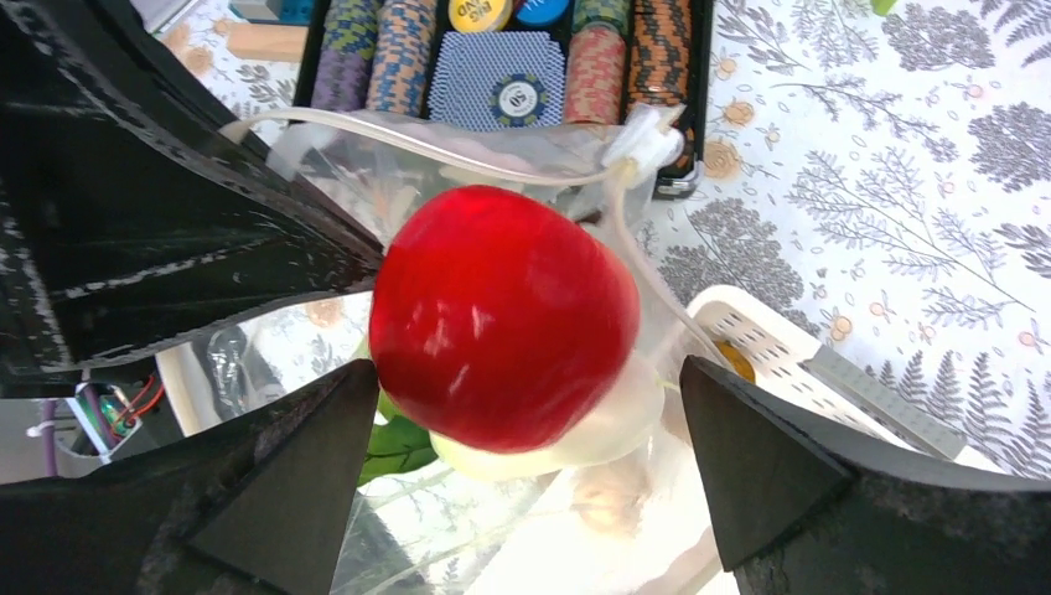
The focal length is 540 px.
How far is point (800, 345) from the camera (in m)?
0.27
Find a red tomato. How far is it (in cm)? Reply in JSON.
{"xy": [505, 319], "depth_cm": 12.7}
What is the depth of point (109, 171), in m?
0.11
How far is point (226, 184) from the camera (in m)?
0.12
